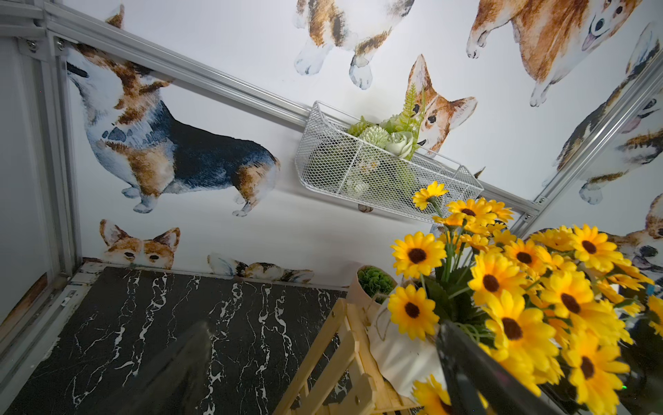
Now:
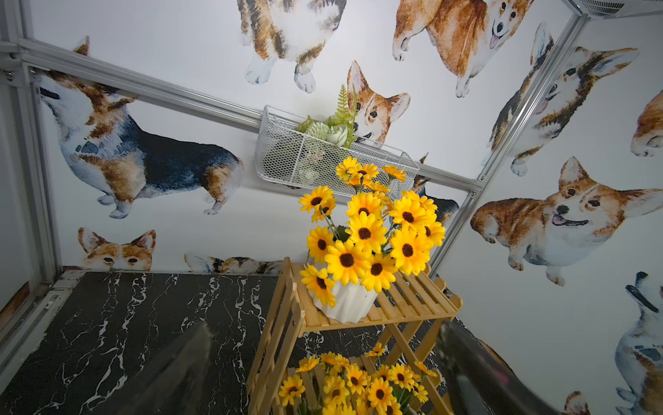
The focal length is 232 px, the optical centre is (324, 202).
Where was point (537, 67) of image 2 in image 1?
[633, 77]
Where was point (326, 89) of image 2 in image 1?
[382, 86]
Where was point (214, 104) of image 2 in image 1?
[257, 95]
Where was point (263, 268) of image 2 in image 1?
[288, 276]
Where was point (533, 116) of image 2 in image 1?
[618, 135]
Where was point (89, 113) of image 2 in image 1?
[118, 95]
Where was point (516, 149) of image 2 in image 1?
[589, 171]
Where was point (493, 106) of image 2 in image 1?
[570, 119]
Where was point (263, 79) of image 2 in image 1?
[314, 69]
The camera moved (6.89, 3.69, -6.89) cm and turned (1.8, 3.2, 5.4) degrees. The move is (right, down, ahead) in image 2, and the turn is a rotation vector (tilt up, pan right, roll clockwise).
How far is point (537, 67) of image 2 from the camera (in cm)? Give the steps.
Same point in image 1: (633, 77)
Lens distortion: small, but non-square pixels can throw off triangulation
Depth ≈ 72.0 cm
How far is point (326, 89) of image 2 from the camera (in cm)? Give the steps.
Same point in image 1: (382, 86)
Lens distortion: small, but non-square pixels can throw off triangulation
Depth ≈ 55.7 cm
